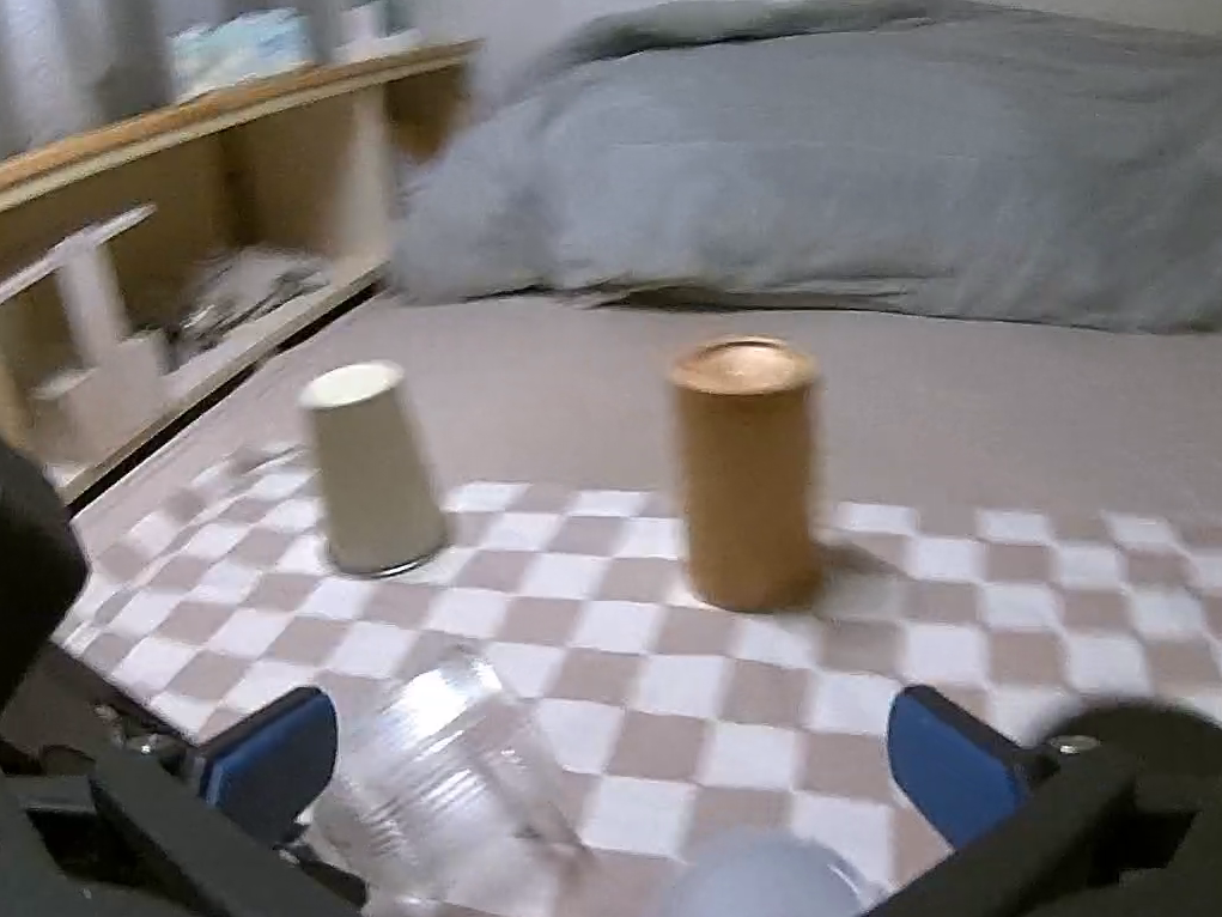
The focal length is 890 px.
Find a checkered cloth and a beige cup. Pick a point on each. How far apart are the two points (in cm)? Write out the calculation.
Checkered cloth: pixel (691, 721), depth: about 38.1 cm
Beige cup: pixel (384, 521), depth: about 49.8 cm
Gap across the image: about 18.5 cm
Depth gap = 49.8 - 38.1 = 11.7 cm
Distance = sqrt(gap across the image^2 + depth gap^2) = sqrt(18.5^2 + 11.7^2) = 21.9 cm
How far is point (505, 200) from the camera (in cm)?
106.9
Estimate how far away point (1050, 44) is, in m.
1.04
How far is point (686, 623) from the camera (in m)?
0.44
